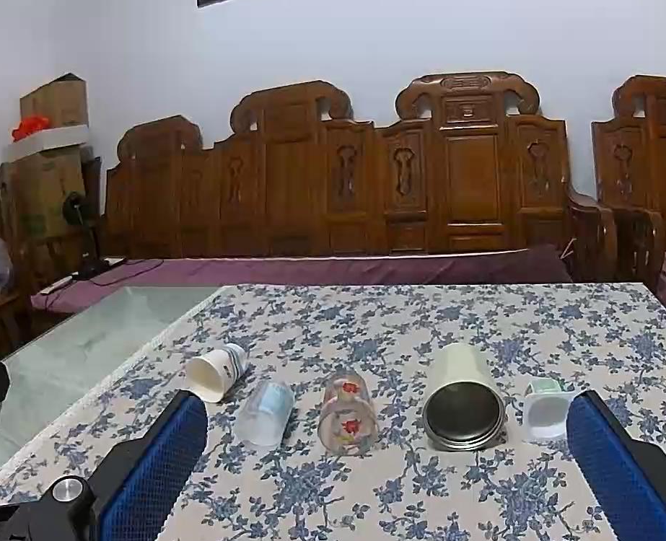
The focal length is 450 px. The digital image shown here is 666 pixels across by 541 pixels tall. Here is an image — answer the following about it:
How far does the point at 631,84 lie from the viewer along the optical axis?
1.233m

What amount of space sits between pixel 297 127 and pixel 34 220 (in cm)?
136.7

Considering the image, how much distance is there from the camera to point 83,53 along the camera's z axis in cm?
200.4

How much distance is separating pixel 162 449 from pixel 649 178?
168.4 cm

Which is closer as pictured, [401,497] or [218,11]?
[401,497]

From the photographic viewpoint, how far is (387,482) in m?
0.424

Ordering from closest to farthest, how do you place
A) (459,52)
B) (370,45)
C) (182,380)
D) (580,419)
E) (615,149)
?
(580,419), (182,380), (615,149), (459,52), (370,45)

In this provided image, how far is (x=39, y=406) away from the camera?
62.2 cm

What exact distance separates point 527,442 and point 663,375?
0.256 m

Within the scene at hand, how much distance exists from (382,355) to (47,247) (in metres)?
1.805

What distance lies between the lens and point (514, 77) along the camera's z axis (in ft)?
4.539

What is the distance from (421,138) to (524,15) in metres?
0.627

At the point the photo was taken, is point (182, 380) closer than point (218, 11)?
Yes

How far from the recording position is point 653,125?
48.35 inches

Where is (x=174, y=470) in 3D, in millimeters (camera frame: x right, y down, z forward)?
(-40, 49, 97)

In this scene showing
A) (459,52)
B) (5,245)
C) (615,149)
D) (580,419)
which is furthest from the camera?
(5,245)

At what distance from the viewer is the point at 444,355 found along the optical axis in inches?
20.98

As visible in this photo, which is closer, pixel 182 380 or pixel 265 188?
pixel 182 380

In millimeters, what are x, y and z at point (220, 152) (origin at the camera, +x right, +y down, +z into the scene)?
(-493, -504, 1834)

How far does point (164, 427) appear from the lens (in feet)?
0.321

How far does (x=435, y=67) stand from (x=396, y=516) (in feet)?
5.011

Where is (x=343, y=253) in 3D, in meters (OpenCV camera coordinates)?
(0.038, -0.064, 1.673)

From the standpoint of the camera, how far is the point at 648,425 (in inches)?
16.00
